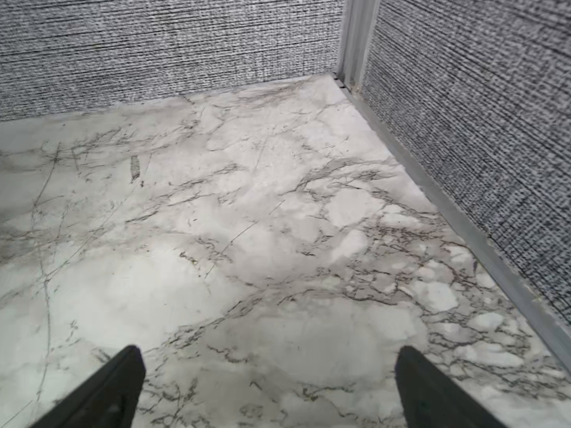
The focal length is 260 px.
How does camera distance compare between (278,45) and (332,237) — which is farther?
(278,45)

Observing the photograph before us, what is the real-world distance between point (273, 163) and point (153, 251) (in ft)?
0.499

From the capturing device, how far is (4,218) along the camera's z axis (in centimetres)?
24.6

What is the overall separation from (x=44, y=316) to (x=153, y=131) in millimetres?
237

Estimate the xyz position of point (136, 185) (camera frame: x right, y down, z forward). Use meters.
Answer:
(-0.162, -0.029, 0.276)

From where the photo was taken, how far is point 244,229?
0.241 metres

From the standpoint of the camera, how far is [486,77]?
280 mm

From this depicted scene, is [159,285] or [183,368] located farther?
[159,285]

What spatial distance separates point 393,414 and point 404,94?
37.1 centimetres

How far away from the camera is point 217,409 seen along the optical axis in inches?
6.20

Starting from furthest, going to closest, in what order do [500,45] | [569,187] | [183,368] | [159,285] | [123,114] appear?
[123,114], [500,45], [569,187], [159,285], [183,368]

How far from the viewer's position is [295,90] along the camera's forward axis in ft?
1.373

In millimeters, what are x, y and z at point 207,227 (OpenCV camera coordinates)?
(-74, 11, 242)

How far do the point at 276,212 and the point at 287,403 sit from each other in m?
0.145

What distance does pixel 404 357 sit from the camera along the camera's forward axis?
94 mm

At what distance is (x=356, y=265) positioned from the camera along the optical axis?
0.221 m

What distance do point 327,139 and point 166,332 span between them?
0.261m

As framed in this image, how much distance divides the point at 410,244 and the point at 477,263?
0.172 ft

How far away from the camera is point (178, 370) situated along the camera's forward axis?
6.68 inches

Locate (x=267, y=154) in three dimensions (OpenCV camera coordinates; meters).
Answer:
(-0.022, -0.066, 0.311)

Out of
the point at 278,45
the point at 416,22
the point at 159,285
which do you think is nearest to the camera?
the point at 159,285

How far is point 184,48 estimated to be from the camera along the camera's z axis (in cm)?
38.2
